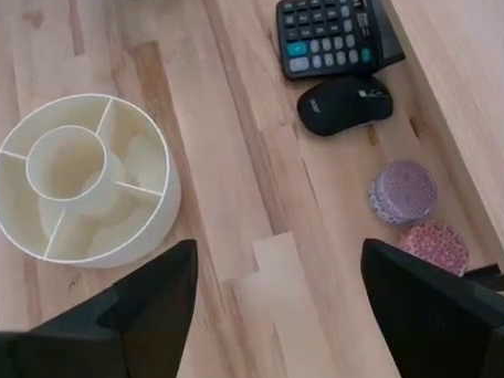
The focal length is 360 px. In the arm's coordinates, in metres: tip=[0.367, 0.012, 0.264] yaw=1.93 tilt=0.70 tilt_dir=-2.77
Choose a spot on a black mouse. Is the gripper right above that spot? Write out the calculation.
Black mouse: pixel (342, 106)
Where the gripper would land: (261, 303)
Error right in the image ≈ 0.089 m
Error up in the image ≈ 0.209 m
Image right, in the arm's axes = (cos(yaw), sin(yaw)) = (cos(1.93), sin(1.93)) = (-0.352, 0.936)
Image up, in the arm's axes = (-sin(yaw), cos(yaw)) = (-0.936, -0.352)
Move = error right * image right + error up * image up = 0.089 * (-0.352, 0.936) + 0.209 * (-0.936, -0.352) = (-0.227, 0.010) m
New position = tip + move = (0.367, 0.012) + (-0.227, 0.010) = (0.140, 0.022) m
Distance to move = sqrt((-0.227)^2 + 0.010^2) = 0.227 m
Lined up (within 0.02 m)? 0.227 >= 0.02, so no
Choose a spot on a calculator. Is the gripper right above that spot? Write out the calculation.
Calculator: pixel (333, 35)
Where the gripper would land: (261, 303)
Error right in the image ≈ 0.087 m
Error up in the image ≈ 0.311 m
Image right, in the arm's axes = (cos(yaw), sin(yaw)) = (cos(1.93), sin(1.93)) = (-0.352, 0.936)
Image up, in the arm's axes = (-sin(yaw), cos(yaw)) = (-0.936, -0.352)
Move = error right * image right + error up * image up = 0.087 * (-0.352, 0.936) + 0.311 * (-0.936, -0.352) = (-0.322, -0.028) m
New position = tip + move = (0.367, 0.012) + (-0.322, -0.028) = (0.045, -0.016) m
Distance to move = sqrt((-0.322)^2 + (-0.028)^2) = 0.323 m
Lined up (within 0.02 m)? 0.323 >= 0.02, so no
